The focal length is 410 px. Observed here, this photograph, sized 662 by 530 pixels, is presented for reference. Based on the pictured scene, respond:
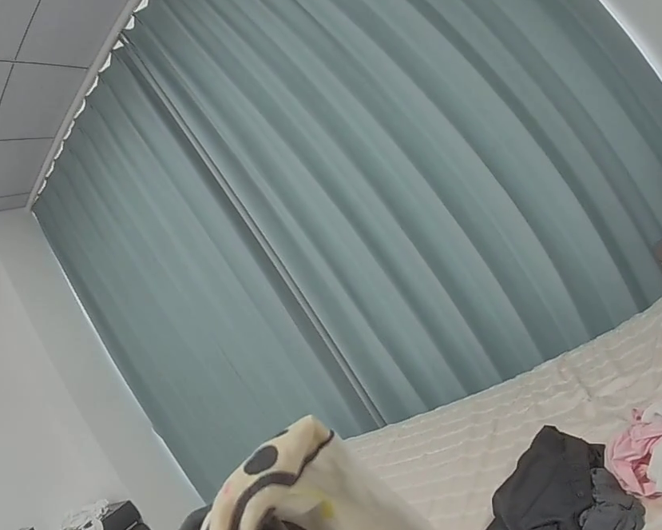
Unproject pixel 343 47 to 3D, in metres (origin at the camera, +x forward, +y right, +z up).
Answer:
(1.655, 0.085, 0.901)

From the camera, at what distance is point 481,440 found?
1.128 meters

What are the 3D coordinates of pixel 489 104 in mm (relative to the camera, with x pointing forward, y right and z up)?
(1506, 607, 588)

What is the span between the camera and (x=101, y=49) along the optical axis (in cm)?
209.7

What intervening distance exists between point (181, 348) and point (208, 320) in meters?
0.323

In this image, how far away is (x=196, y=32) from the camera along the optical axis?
1892mm

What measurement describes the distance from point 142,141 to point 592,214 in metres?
2.217

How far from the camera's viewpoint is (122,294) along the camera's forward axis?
2527 mm

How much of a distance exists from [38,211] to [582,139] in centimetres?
354.2

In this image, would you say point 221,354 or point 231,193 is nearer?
point 231,193

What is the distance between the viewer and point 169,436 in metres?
2.644

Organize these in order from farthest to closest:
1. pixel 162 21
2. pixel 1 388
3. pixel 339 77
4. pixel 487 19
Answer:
pixel 1 388 > pixel 162 21 > pixel 339 77 > pixel 487 19

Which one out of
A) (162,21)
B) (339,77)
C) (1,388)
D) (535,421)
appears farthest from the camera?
(1,388)

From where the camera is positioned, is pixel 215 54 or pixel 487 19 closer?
pixel 487 19

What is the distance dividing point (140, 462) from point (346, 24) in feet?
9.446

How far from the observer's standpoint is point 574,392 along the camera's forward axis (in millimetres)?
1039

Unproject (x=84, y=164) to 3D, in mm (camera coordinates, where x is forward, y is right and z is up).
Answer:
(2430, -1632, 718)

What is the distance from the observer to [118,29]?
2.040 meters

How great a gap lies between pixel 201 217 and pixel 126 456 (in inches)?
69.23

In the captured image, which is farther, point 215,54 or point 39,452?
point 39,452

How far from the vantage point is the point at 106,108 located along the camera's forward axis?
224.0cm

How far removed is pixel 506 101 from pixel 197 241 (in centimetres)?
160.4

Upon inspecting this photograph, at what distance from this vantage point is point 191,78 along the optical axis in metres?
1.965
